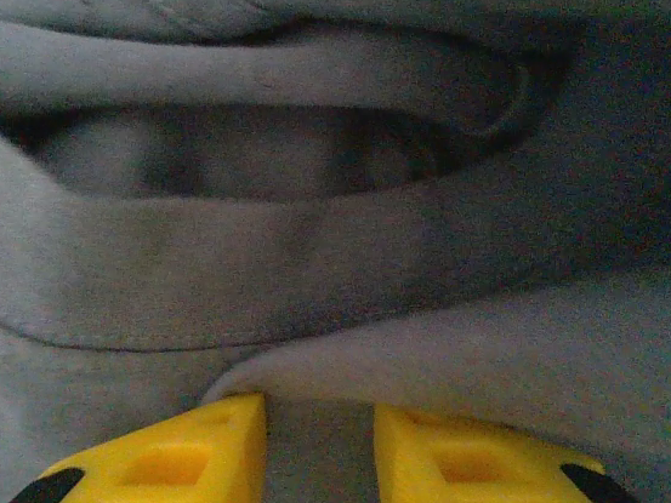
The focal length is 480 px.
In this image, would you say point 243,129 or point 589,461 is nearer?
point 589,461

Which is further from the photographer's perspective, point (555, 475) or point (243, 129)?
point (243, 129)

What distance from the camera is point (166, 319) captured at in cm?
7.8

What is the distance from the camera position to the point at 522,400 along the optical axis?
6.9 centimetres

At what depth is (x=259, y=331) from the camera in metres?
0.083

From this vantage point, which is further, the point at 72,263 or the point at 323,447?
the point at 323,447

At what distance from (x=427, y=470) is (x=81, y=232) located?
0.060 metres

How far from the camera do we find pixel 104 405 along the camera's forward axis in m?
0.079

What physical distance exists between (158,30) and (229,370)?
59 mm

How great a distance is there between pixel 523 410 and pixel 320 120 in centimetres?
6.2

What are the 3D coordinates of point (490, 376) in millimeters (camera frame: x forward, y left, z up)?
(71, -23, -18)

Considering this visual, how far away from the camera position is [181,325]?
78mm

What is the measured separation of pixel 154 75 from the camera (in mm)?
75

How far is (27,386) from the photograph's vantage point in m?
0.076

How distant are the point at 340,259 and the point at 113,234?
1.50 inches

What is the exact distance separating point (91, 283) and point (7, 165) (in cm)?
2.1

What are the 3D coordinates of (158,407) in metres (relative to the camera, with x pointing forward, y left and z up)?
(0.081, 0.030, -0.027)

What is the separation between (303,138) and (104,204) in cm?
3.9

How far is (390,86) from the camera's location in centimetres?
8.8

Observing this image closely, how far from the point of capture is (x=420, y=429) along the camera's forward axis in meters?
0.075

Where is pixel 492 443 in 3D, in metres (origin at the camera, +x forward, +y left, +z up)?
(0.072, -0.023, -0.028)
